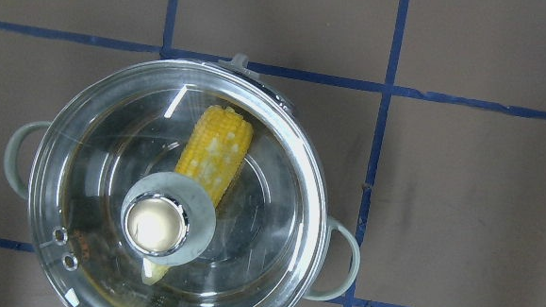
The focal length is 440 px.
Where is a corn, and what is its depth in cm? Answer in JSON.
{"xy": [218, 144], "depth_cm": 38.6}
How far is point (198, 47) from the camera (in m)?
0.47
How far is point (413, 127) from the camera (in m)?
0.47
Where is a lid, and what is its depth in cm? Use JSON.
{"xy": [193, 274], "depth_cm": 44.5}
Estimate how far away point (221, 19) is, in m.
0.46
